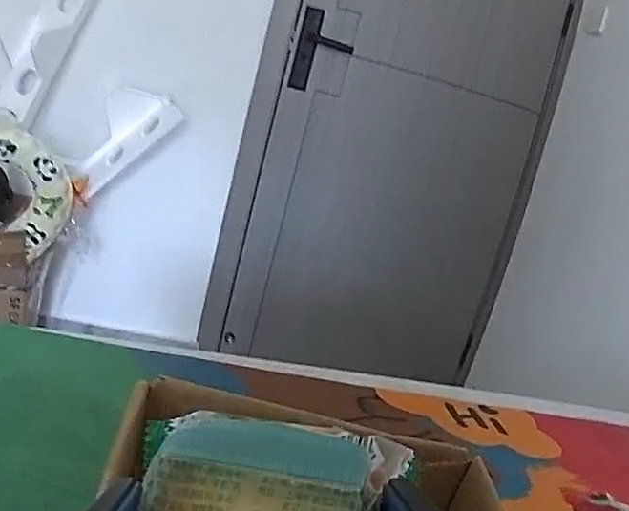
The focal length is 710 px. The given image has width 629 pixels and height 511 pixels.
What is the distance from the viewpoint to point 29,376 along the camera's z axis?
455 millimetres

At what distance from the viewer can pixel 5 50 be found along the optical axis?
1.663 meters

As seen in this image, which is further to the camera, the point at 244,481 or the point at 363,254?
the point at 363,254

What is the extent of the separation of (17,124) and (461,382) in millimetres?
1521

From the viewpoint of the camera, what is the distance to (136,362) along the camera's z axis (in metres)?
0.519

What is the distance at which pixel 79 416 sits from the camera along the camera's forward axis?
428mm

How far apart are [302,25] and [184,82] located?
34.5cm

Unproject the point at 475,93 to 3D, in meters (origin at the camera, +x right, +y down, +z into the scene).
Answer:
(0.462, -0.468, 1.973)

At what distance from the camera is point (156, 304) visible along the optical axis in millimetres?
1980

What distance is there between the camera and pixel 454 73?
1946mm

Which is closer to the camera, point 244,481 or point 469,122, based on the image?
point 244,481

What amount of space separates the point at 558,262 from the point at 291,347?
814 mm

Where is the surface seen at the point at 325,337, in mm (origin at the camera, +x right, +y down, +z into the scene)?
(35, 244, 2116)

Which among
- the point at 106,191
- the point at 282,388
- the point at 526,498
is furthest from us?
the point at 106,191

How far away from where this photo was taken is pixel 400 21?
1876mm

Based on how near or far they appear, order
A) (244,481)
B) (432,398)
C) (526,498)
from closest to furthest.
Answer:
(244,481) → (526,498) → (432,398)

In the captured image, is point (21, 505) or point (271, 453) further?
point (21, 505)

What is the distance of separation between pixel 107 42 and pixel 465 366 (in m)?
1.444

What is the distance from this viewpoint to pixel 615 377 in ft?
4.953

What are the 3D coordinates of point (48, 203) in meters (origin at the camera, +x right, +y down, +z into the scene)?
(-0.601, -0.125, 1.538)

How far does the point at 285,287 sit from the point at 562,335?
0.788 m

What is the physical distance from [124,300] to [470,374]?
1.091m

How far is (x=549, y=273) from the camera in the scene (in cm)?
188.2
